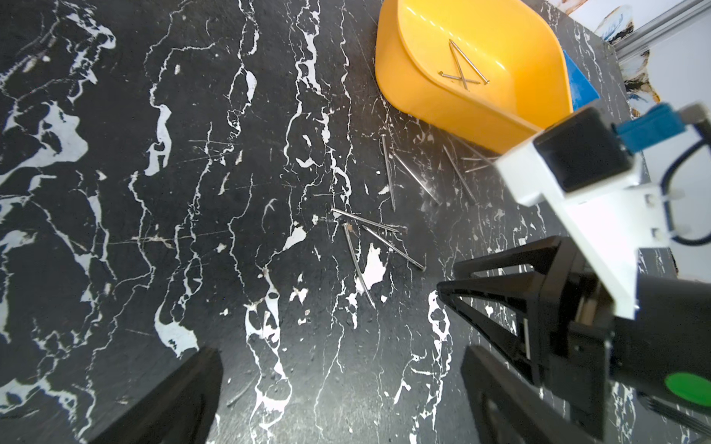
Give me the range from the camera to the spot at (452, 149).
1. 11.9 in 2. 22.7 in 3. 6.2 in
1
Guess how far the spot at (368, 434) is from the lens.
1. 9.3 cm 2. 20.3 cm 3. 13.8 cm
2
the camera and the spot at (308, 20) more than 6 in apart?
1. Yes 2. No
1
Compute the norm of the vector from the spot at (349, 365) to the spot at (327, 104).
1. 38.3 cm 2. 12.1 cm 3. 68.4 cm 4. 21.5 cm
4
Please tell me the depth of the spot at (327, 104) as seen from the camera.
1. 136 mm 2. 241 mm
2
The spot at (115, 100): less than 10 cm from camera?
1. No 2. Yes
1
